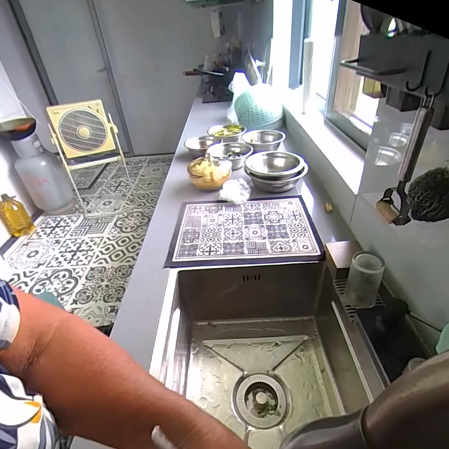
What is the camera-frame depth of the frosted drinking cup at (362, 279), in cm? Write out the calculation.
Edge pixels: (371, 252), (356, 308)
Actual size parallel to the image plane ≈ 11.0 cm
Size in pixels = sqrt((371 - 356)^2 + (308 - 252)^2) = 58 px
Focal length ≈ 280 px
Depth = focal length * actual size / size in pixels = 280 * 11.0 / 58 = 53.1 cm
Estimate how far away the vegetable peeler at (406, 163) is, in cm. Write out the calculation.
Edge pixels: (425, 97), (397, 226)
Actual size parallel to the image plane ≈ 18.3 cm
Size in pixels = sqrt((425 - 397)^2 + (226 - 97)^2) = 132 px
Depth = focal length * actual size / size in pixels = 280 * 18.3 / 132 = 38.8 cm
